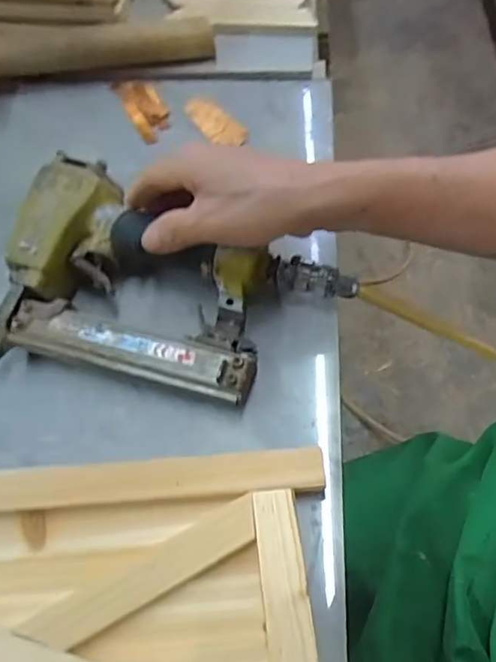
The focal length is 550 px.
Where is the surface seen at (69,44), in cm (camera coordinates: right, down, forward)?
(-14.7, -23.7, 52.8)

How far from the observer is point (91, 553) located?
1.051ft

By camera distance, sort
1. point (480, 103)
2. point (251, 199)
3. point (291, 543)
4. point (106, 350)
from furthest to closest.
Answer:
1. point (480, 103)
2. point (106, 350)
3. point (251, 199)
4. point (291, 543)

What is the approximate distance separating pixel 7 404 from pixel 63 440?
0.047 meters

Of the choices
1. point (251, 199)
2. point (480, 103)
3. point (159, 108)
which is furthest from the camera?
point (480, 103)

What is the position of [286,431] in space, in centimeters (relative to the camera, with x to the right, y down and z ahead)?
(2.6, 6.7, 35.8)

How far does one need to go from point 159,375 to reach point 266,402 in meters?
0.072

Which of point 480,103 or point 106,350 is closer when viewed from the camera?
point 106,350

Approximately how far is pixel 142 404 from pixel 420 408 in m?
0.804

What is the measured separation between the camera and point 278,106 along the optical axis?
0.514m

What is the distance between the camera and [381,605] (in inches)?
15.17

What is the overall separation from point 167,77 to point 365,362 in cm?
70.6

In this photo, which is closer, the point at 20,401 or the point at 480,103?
the point at 20,401

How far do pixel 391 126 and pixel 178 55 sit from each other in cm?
115.1

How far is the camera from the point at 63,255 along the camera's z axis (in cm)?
40.5

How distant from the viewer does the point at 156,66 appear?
1.783 ft

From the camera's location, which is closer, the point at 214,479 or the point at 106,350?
the point at 214,479

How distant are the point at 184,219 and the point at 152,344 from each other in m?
0.082

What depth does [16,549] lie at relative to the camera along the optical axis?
326 mm

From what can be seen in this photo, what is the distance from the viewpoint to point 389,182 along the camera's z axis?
332mm

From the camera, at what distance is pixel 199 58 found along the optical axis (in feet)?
1.779

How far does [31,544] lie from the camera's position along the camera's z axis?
326mm

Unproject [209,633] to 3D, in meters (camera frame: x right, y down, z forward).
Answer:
(-0.021, 0.167, 0.289)
